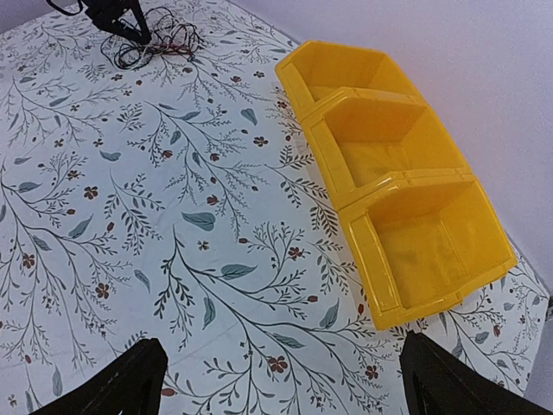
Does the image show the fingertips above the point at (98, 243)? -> no
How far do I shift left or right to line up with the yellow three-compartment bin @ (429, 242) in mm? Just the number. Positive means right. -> +183
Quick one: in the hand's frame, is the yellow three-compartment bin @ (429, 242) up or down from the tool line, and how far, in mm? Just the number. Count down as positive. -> +91
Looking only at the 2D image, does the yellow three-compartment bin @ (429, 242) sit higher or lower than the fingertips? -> higher
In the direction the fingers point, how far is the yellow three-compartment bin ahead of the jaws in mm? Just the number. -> 211
